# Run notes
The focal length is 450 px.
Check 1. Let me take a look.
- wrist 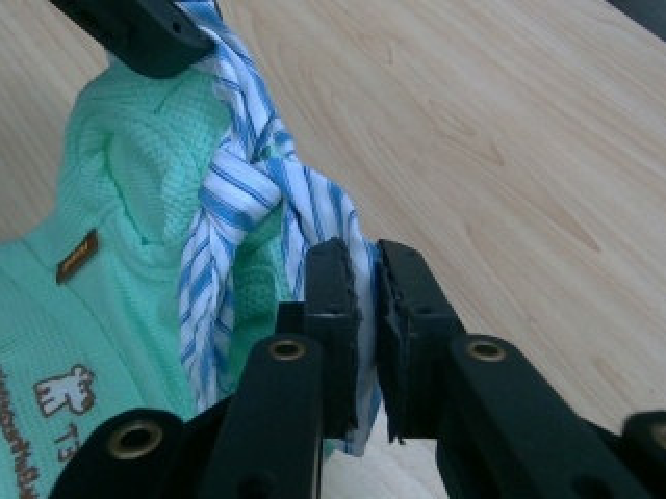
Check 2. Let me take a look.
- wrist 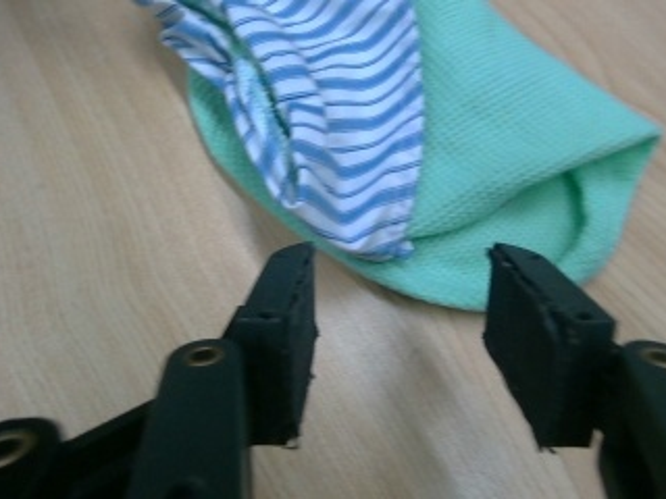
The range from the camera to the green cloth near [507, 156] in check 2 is 5.8 in.
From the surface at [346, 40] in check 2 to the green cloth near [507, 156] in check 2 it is 2.8 in.
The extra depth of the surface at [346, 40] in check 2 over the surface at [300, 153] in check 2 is 1.4 in.
